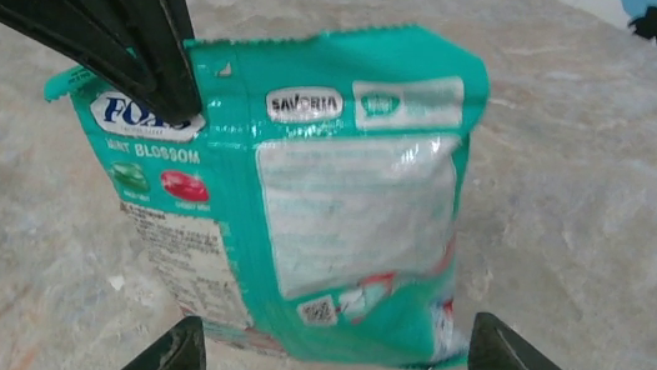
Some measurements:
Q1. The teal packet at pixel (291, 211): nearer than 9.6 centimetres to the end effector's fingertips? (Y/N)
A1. Y

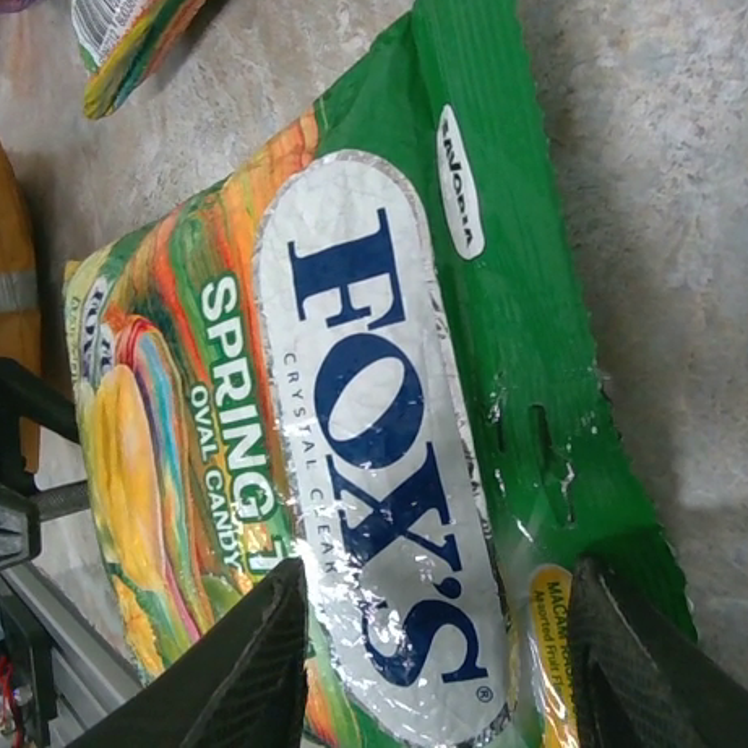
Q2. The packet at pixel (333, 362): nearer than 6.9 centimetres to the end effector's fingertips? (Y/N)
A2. Y

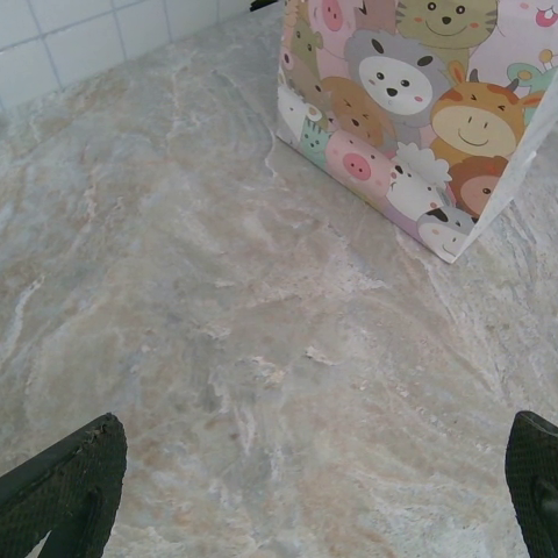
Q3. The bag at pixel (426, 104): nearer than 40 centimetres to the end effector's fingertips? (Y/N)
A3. Y

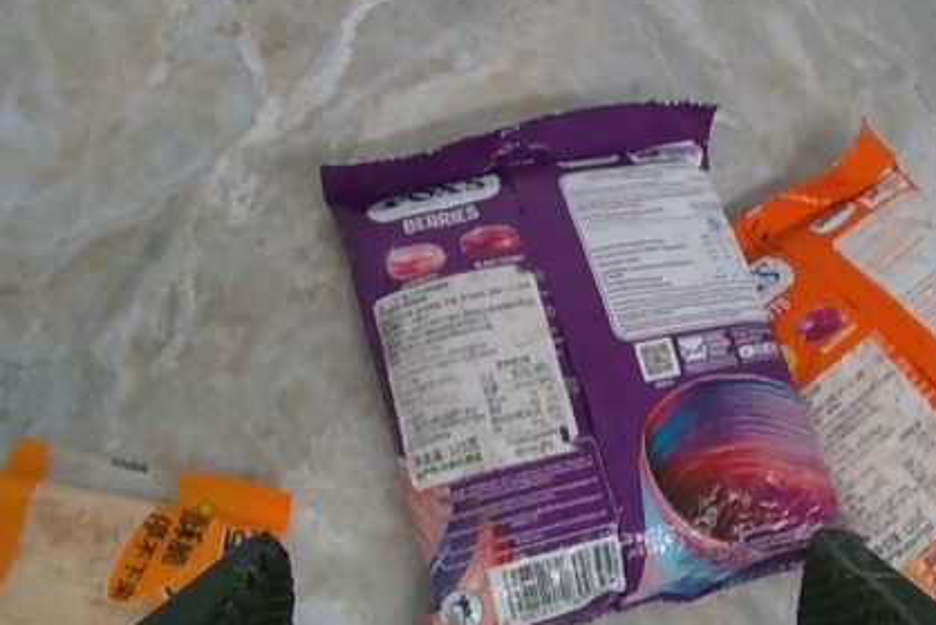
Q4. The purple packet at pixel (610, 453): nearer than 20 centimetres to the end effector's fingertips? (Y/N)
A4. Y

